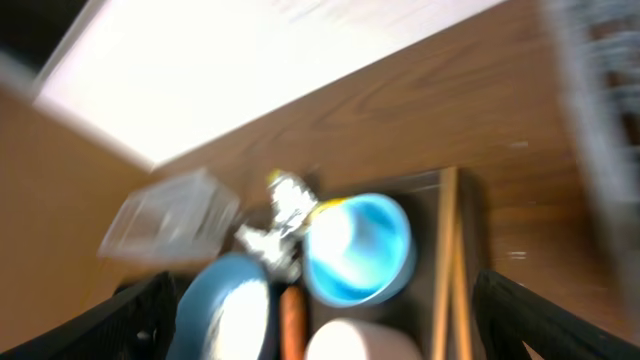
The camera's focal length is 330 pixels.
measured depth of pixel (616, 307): 9.1 in
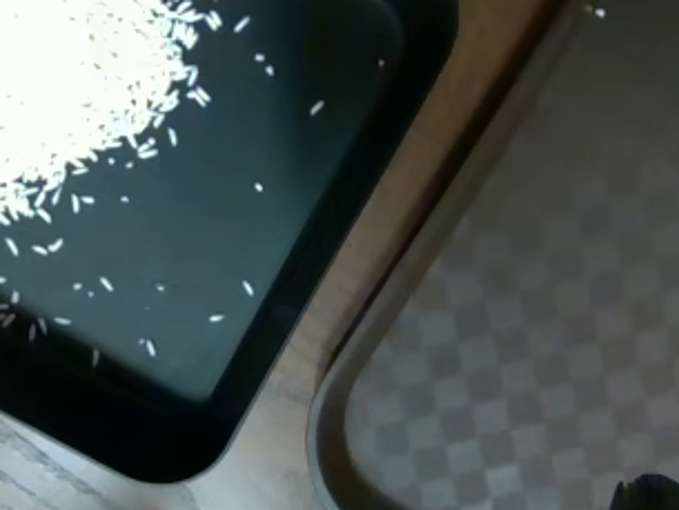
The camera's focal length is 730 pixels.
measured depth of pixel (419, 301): 10.4 in
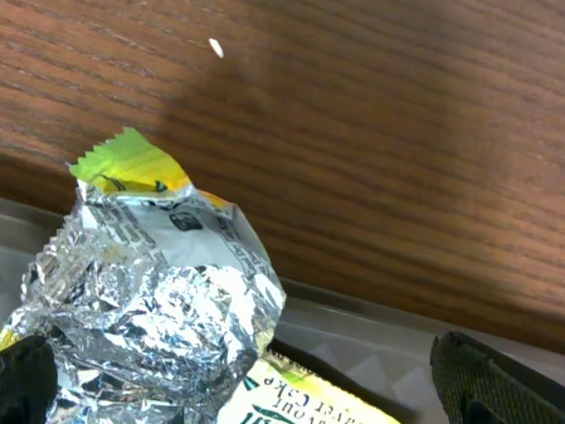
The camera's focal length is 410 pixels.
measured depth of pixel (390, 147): 5.8 in
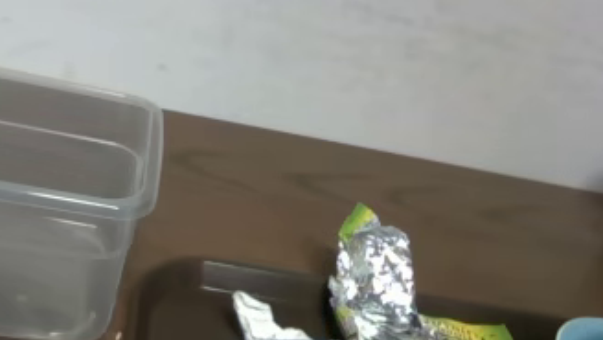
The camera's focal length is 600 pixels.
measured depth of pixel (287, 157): 23.6 in
